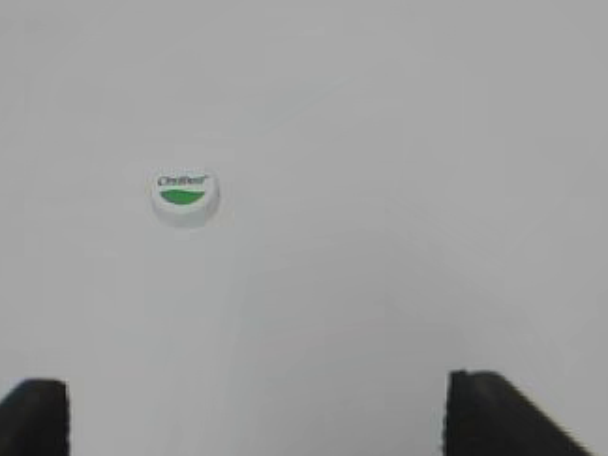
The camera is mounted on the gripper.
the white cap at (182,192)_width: 3.1 cm
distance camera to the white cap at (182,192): 44.1 cm
